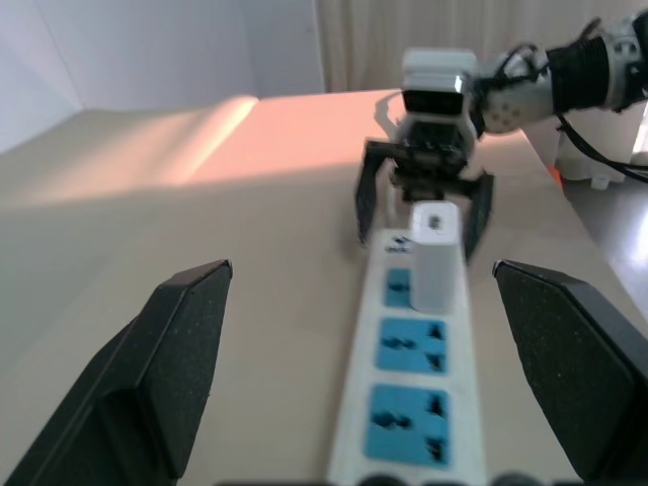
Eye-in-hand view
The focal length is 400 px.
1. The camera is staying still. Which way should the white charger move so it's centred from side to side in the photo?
Left
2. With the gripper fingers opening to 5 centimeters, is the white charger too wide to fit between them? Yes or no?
No
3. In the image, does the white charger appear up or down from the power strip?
Up
